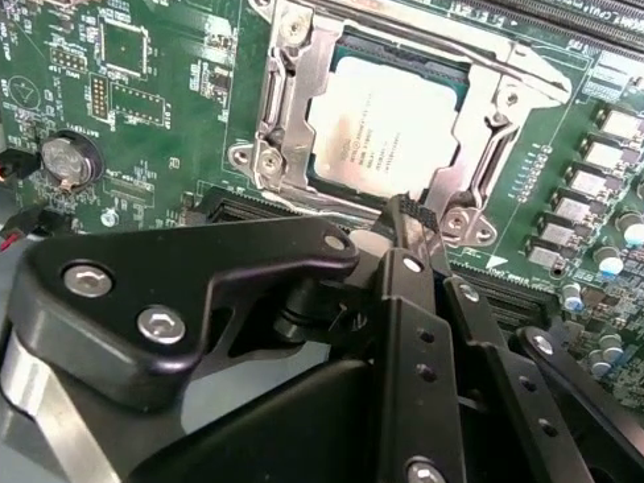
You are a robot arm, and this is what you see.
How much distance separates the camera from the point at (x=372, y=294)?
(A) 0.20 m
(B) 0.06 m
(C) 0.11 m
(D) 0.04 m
(C) 0.11 m
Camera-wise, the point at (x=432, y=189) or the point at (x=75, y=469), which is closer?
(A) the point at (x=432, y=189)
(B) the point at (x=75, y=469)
(B) the point at (x=75, y=469)
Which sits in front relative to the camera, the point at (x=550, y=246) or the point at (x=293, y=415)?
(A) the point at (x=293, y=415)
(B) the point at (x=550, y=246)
(A) the point at (x=293, y=415)
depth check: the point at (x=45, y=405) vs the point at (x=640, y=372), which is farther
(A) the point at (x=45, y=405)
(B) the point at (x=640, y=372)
(B) the point at (x=640, y=372)
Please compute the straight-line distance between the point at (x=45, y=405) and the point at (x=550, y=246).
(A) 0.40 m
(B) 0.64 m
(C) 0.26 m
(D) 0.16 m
(D) 0.16 m
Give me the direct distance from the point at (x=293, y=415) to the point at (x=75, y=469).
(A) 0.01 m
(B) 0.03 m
(B) 0.03 m
